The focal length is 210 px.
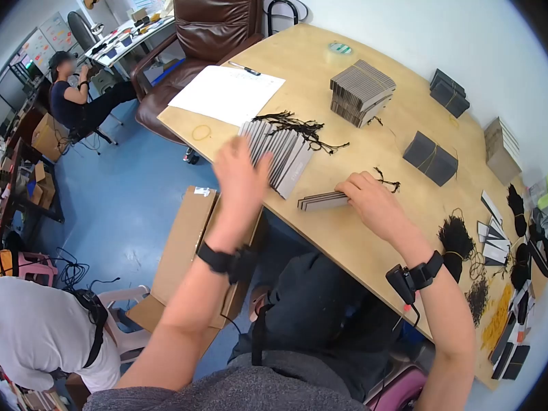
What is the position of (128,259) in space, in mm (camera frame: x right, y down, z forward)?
(-960, 352, 1117)

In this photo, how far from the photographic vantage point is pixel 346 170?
0.424 meters

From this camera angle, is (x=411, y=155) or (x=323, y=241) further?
(x=411, y=155)

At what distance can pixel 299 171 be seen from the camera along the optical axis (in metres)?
0.416

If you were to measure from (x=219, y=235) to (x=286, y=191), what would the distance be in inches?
6.36

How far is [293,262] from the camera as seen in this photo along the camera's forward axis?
0.667 meters

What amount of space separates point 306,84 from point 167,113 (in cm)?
41.4

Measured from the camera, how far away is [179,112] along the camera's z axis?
513 mm

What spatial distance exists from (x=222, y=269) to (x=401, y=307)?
34.6 centimetres

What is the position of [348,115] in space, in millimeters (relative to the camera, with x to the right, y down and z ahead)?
(179, -216, 449)

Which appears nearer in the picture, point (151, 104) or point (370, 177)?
point (370, 177)

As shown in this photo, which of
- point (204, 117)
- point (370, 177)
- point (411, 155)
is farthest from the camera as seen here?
point (204, 117)

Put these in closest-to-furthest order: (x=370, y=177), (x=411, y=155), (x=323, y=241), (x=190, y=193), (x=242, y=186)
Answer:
(x=242, y=186) → (x=370, y=177) → (x=323, y=241) → (x=411, y=155) → (x=190, y=193)

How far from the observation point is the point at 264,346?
40.3 centimetres

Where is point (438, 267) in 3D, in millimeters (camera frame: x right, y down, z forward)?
(236, 85, 223)

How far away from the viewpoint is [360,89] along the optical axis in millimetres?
370

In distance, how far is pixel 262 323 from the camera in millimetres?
493

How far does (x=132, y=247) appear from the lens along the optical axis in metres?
1.162

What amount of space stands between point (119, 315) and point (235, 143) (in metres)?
1.432

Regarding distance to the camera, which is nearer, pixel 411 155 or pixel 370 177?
pixel 370 177

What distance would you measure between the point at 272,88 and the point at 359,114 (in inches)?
9.73

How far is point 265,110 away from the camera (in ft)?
1.585

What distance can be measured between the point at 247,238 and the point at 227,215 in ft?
1.648
